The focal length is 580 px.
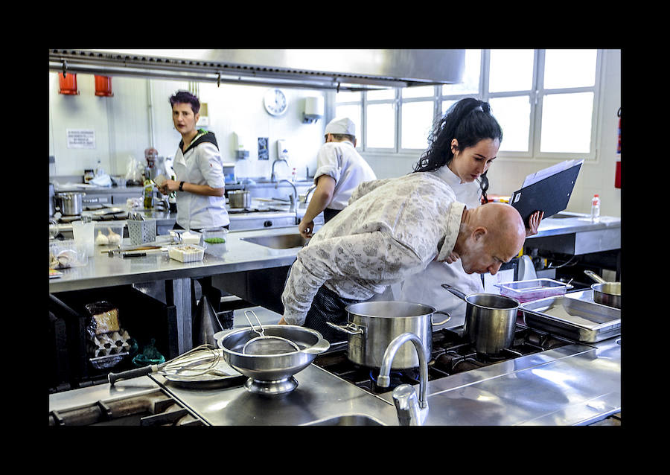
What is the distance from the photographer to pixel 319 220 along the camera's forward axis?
5.14 m

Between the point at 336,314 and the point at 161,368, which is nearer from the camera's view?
the point at 161,368

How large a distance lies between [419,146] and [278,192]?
2.22 metres

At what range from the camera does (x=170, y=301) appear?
3.01 metres

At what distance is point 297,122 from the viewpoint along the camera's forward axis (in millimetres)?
9906

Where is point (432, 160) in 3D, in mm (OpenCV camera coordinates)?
(428, -337, 2545)

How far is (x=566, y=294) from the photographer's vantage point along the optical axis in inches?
95.5

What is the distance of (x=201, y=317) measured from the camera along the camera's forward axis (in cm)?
322

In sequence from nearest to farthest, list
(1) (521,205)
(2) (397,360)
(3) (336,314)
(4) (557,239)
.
(2) (397,360)
(3) (336,314)
(1) (521,205)
(4) (557,239)

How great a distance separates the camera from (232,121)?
364 inches

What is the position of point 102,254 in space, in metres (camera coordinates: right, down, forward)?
(-1.27, 0.10, 3.18)

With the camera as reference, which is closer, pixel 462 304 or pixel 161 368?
pixel 161 368

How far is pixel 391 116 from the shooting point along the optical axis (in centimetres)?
916

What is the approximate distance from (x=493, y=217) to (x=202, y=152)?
2.72m

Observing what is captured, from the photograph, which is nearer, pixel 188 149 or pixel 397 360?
pixel 397 360

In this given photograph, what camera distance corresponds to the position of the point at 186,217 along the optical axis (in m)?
4.27

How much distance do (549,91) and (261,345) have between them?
6123 mm

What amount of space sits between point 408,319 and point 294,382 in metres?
0.36

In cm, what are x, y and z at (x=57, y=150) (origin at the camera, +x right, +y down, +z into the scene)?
(-373, -118, 784)

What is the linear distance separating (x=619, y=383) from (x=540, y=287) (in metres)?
0.81

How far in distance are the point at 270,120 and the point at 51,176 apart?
346 centimetres

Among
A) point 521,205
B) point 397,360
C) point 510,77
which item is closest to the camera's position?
point 397,360

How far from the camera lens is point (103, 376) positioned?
2926 millimetres
